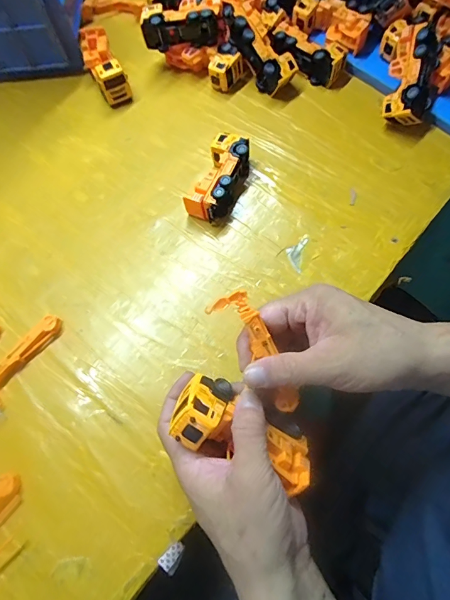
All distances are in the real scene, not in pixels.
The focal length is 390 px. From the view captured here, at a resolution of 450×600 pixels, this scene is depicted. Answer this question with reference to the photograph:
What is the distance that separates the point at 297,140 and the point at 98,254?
28.1 cm

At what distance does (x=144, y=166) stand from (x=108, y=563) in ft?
1.354

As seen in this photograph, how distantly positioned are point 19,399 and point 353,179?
1.420ft

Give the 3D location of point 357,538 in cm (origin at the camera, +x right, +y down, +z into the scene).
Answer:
(12.1, 21.8, 35.4)

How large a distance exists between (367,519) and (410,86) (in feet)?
1.521

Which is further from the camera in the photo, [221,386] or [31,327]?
[31,327]

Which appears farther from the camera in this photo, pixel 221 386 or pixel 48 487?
pixel 48 487

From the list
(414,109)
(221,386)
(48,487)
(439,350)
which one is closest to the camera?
(439,350)

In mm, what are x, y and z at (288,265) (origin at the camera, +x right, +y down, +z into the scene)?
(69, -38, 416)

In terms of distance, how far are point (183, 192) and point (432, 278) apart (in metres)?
1.048

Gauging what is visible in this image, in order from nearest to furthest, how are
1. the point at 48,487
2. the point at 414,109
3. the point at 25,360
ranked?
the point at 48,487 < the point at 25,360 < the point at 414,109

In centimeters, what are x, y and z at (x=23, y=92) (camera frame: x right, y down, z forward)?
(-27.4, -28.2, 52.5)

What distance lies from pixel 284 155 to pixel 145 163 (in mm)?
172

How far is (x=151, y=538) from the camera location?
0.323 metres

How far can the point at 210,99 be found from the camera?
51.3 centimetres

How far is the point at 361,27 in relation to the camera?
49.0cm

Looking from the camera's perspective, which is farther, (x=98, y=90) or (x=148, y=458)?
(x=98, y=90)

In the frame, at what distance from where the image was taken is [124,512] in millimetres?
333

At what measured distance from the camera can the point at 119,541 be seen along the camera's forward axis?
1.061 ft

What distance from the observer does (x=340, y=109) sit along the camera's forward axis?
49.9 cm

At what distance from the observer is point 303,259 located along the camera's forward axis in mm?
418

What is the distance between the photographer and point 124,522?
1.081 feet

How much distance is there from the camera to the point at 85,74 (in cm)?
54.3
